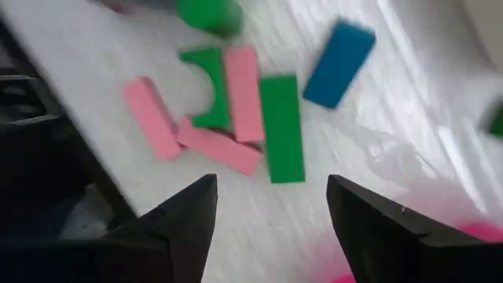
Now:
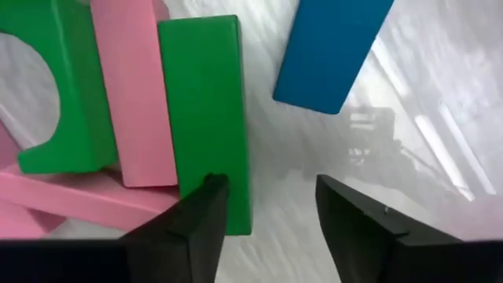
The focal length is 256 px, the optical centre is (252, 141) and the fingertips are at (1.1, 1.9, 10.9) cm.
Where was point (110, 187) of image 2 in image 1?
[227, 140]
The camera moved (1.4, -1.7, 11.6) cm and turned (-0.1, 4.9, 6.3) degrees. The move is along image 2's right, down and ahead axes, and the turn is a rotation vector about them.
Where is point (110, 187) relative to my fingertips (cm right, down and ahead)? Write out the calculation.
In image 1: (227, 140)
Lens distortion: small
Without the rotation = (227, 140) rotated by (0.1, -4.9, -6.3) degrees = (205, 144)
Shift in x = 205 - 110 = 95 px
Pixels from centre = 205 - 252 = -47 px
Depth = (focal length * move right - pixels from centre * move ahead) / shift = (256 * 1.4 - (-47) * 11.6) / 95 = (358.4 - (-545.2)) / 95 = 903.6 / 95 = 9.5 cm
Right of the camera = (x - centre x) * depth / focal length = (110 - 252) * 9.5 / 256 = -5.3 cm
Down from the camera = (y - centre y) * depth / focal length = (187 - 141) * 9.5 / 256 = 1.7 cm
Offset = (right, down, depth) - fingertips = (-5.3, 1.7, 9.5) - (1.1, 1.9, 10.9) = (-6.4, -0.2, -1.4) cm
Between the fingers? no
